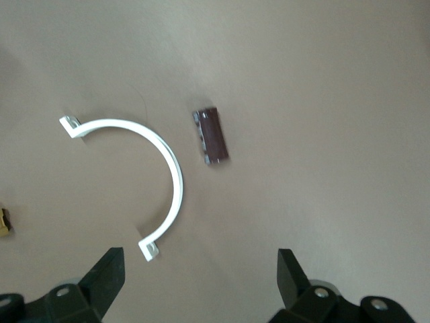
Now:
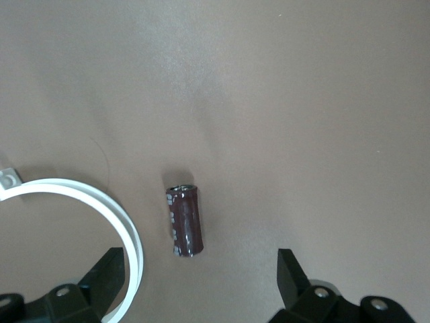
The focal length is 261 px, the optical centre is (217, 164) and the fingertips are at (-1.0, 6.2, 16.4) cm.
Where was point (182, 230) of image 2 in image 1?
[209, 141]
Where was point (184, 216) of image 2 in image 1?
[209, 129]
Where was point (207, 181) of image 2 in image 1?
[225, 106]
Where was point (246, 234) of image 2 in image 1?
[263, 144]
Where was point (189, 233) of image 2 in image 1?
[215, 143]
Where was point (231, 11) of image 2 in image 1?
out of view
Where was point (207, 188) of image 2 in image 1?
[225, 110]
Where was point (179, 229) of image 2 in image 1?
[206, 141]
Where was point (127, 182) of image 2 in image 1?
[161, 115]
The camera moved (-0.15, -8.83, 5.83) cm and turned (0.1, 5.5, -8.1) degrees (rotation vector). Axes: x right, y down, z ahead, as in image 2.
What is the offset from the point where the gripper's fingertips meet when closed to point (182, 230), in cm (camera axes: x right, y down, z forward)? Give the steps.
In image 1: (209, 141)
Lens distortion: small
With the camera's turn undone = (209, 141) rotated by (-0.1, -5.5, 8.1) degrees = (187, 139)
Disparity in y = 139 − 230 = -91 px
Pixels from centre = 139 − 164 = -25 px
Depth = (focal length × move down − pixels from centre × move ahead) ÷ disparity = (261 × (-8.83) − (-25) × 5.83) ÷ (-91) = (-2304.63 − (-145.75)) ÷ (-91) = -2158.88 ÷ (-91) = 23.7 cm
Right of the camera = (x − centre x) × depth ÷ focal length = (182 − 217) × 23.7 ÷ 261 = -3.2 cm
Down from the camera = (y − centre y) × depth ÷ focal length = (230 − 164) × 23.7 ÷ 261 = 6.0 cm
From the fingertips = (right, down, depth) − fingertips = (-3.2, 6.0, 23.7) − (-1.0, 6.2, 16.4) = (-2.2, -0.2, 7.3) cm
Would the fingertips close on that exact spot? no
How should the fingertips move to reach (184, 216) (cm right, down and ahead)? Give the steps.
In image 1: (209, 129)
Lens distortion: small
With the camera's turn undone = (209, 129) rotated by (-0.1, -5.5, 8.1) degrees = (189, 127)
Disparity in y = 127 − 216 = -89 px
Pixels from centre = 127 − 164 = -37 px
Depth = (focal length × move down − pixels from centre × move ahead) ÷ disparity = (261 × (-8.83) − (-37) × 5.83) ÷ (-89) = (-2304.63 − (-215.71)) ÷ (-89) = -2088.92 ÷ (-89) = 23.5 cm
Right of the camera = (x − centre x) × depth ÷ focal length = (184 − 217) × 23.5 ÷ 261 = -3.0 cm
Down from the camera = (y − centre y) × depth ÷ focal length = (216 − 164) × 23.5 ÷ 261 = 4.7 cm
From the fingertips = (right, down, depth) − fingertips = (-3.0, 4.7, 23.5) − (-1.0, 6.2, 16.4) = (-2.0, -1.5, 7.1) cm
Would the fingertips close on that exact spot? no
